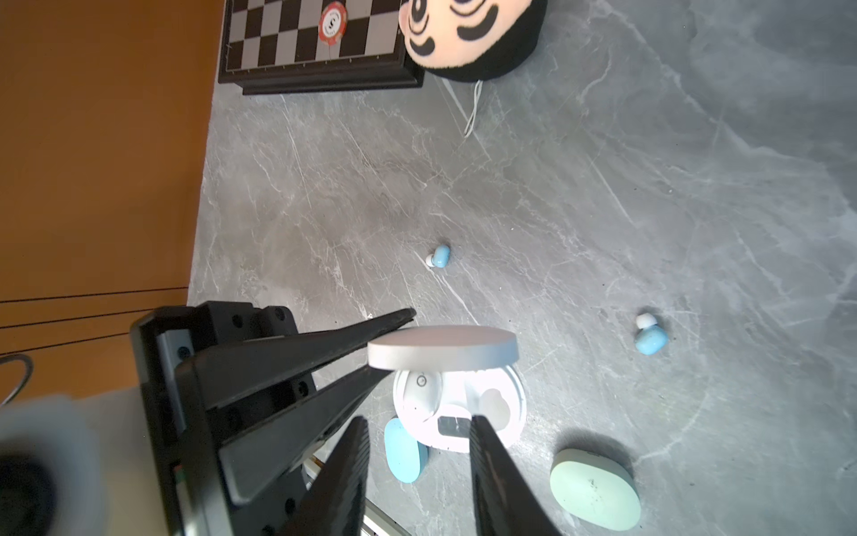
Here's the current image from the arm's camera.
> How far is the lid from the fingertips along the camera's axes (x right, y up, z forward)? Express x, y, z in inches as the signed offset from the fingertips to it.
[0.4, 0.8, 0.2]
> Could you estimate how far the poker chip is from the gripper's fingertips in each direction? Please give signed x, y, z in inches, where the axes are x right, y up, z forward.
[-3.6, 11.3, 9.0]
